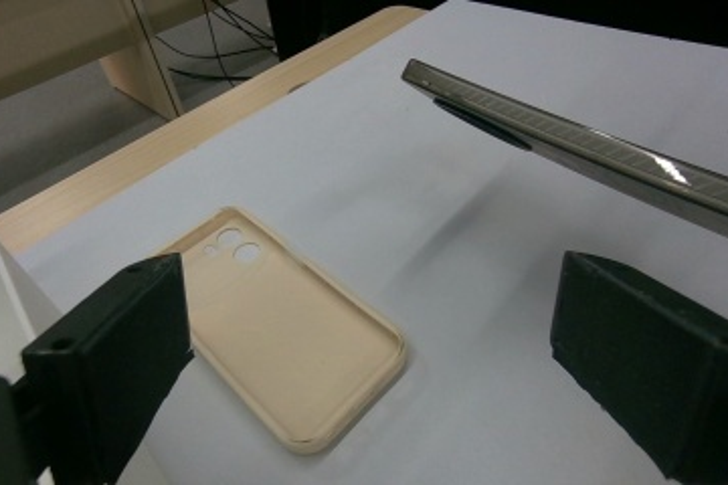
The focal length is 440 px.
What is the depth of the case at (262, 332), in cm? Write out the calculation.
Real span ≈ 8.2 cm
Edges: (221, 374), (323, 273)
Span in pixels = √((323 − 221)² + (374 − 273)²) = 144 px
Distance from the camera = focal length × real span ÷ span in pixels = 440 × 8.2 ÷ 144 = 25.1 cm
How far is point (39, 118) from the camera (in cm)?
193.6
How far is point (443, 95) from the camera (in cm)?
19.8
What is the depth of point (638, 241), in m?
0.271
